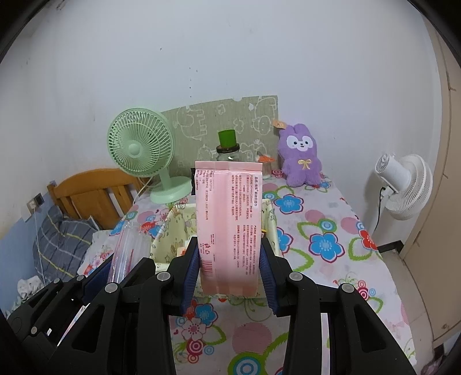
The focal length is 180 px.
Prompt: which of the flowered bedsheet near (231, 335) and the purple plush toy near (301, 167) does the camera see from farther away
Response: purple plush toy

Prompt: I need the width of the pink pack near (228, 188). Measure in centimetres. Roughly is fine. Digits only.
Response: 4

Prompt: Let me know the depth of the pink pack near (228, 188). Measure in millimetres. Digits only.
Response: 99

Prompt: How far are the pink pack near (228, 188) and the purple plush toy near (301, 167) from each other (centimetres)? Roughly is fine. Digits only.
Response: 48

